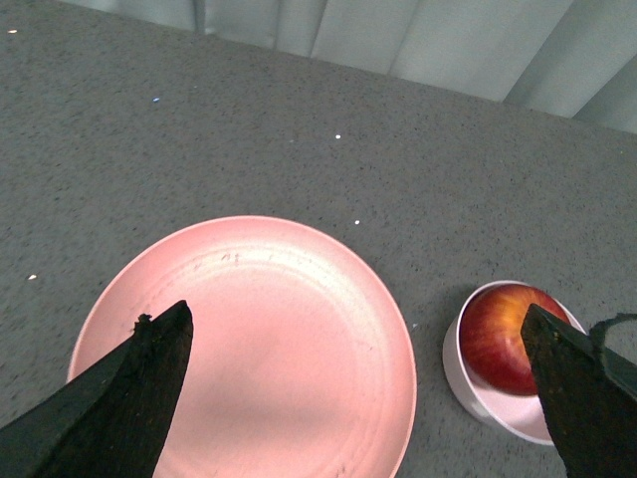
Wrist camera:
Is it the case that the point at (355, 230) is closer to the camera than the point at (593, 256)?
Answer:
Yes.
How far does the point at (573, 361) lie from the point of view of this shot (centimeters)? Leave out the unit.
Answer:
8.3
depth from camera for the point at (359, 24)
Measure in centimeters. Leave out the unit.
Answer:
44.0
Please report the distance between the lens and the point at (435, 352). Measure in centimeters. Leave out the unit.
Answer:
32.3
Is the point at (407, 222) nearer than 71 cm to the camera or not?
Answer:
Yes.
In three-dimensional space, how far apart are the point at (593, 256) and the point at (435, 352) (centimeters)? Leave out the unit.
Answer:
23.6
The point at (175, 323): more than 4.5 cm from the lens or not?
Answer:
Yes.
